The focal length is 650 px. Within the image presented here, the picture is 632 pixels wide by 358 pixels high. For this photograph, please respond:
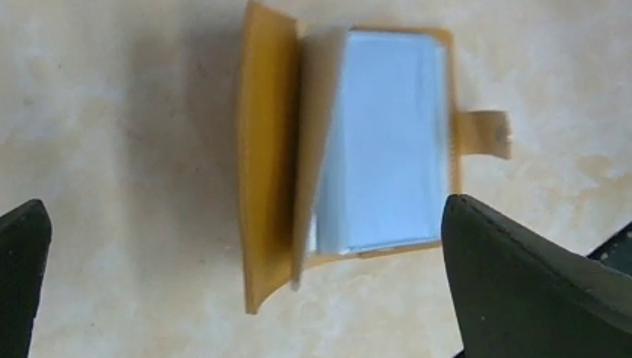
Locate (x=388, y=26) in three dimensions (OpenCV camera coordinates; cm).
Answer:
(3.4, -7.2, 30.5)

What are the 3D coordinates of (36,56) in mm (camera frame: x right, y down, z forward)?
(-101, -44, 224)

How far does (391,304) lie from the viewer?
0.316 metres

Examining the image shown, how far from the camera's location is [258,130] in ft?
0.744

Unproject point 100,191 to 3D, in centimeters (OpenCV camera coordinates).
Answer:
(-8.2, 0.5, 24.0)

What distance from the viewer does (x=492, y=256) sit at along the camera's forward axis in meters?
0.123

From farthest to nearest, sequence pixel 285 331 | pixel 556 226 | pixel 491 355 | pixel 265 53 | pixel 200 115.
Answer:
pixel 556 226, pixel 285 331, pixel 200 115, pixel 265 53, pixel 491 355

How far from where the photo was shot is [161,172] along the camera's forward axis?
252mm

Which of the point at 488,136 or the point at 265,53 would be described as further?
the point at 488,136

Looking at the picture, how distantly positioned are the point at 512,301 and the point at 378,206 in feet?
0.578

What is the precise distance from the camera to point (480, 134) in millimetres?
320

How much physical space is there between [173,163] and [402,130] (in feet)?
0.345

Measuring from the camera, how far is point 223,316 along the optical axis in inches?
10.66

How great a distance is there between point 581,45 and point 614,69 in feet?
0.101

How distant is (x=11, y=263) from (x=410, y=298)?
9.08 inches

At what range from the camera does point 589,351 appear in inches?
3.57

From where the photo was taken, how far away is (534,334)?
0.107 metres

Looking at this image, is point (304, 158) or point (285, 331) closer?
point (304, 158)

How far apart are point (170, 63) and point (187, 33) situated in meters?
0.014

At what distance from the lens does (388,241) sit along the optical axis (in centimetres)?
29.4

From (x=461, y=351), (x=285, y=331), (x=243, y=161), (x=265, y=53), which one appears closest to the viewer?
(x=243, y=161)

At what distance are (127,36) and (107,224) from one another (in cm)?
7.2

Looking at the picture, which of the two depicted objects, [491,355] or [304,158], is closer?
[491,355]
